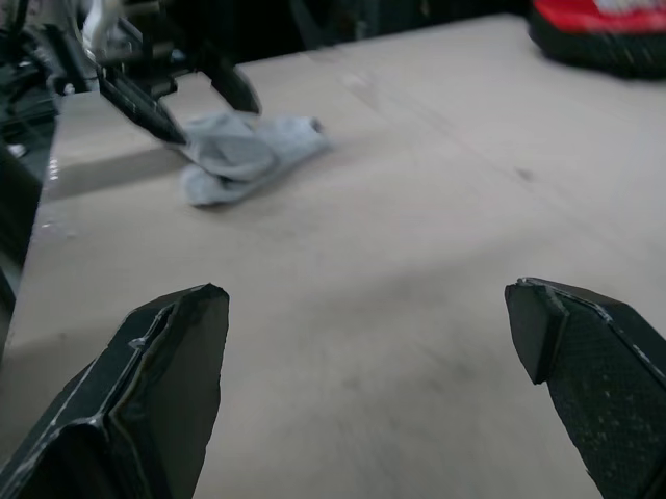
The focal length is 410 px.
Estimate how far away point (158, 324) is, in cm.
7.1
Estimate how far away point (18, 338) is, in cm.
24.6
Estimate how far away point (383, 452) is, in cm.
16.6
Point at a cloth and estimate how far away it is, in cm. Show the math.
Position in the image: (239, 153)
Opposite edges: (192, 161), (327, 147)
Span in the image = sqrt((327 - 192)**2 + (161 - 147)**2) = 136 px
Actual span ~ 12.4 cm
Distance = focal length * actual span / span in the image = 410 * 12.4 / 136 = 37.4 cm
